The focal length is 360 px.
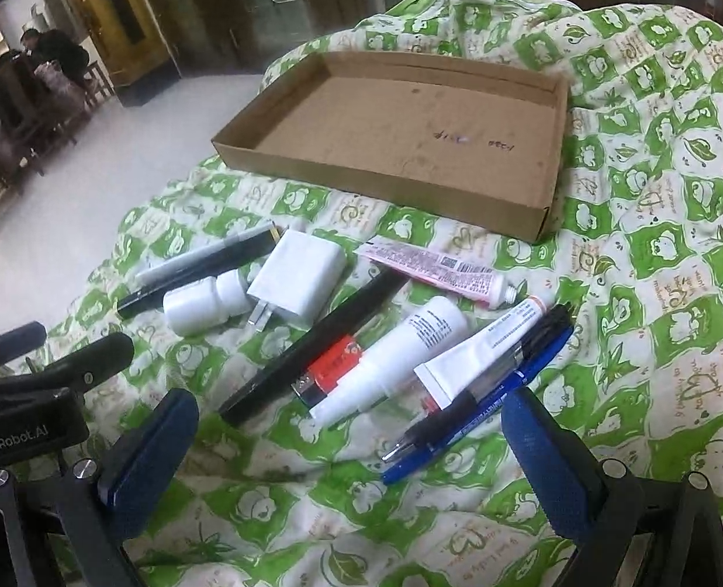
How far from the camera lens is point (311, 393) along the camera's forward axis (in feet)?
0.657

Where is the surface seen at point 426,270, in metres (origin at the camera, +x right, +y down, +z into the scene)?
(0.040, -0.014, 0.220)

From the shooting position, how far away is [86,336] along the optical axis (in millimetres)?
232

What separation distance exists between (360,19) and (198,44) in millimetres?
1268

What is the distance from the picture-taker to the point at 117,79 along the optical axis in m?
1.807

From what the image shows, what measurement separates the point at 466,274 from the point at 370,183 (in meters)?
0.098

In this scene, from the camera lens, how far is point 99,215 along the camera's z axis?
1.292 meters

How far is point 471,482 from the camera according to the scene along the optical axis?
16.0cm

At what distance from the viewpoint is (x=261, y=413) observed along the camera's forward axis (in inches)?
7.78

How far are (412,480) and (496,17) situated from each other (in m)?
0.452

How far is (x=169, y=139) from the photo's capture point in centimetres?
148.7

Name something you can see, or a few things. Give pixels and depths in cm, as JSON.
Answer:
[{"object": "white charger", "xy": [301, 277], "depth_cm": 22.6}, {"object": "white pill bottle", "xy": [205, 303], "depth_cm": 21.9}, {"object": "white tube", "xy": [480, 356], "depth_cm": 17.6}, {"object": "empty cardboard tray", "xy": [380, 183], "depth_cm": 25.0}, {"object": "red-and-black battery", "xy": [334, 371], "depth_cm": 20.5}, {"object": "white spray bottle", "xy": [392, 356], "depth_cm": 18.6}]

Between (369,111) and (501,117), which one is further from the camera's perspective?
(369,111)

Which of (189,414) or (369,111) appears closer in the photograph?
(189,414)

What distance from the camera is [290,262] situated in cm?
23.2

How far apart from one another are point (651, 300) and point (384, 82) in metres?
0.361

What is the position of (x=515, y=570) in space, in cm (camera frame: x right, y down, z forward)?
(6.4, 11.4, 10.5)

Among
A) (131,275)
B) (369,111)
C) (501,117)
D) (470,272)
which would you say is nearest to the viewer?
(470,272)
